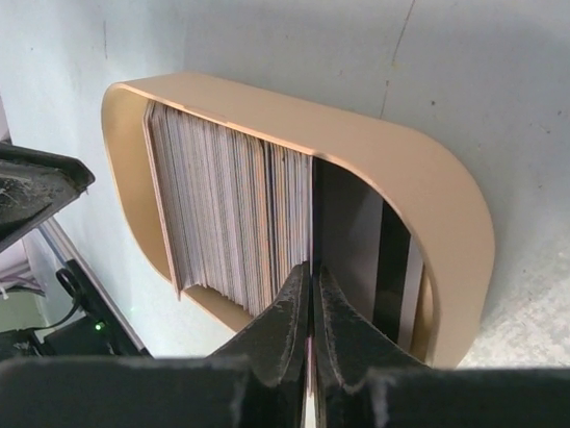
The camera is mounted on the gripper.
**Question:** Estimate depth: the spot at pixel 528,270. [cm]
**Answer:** 13

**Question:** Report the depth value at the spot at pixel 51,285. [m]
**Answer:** 0.75

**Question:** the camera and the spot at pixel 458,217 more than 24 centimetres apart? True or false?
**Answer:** False

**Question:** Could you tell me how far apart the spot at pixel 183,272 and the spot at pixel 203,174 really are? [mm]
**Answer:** 56

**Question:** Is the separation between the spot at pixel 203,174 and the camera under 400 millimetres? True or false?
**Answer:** True

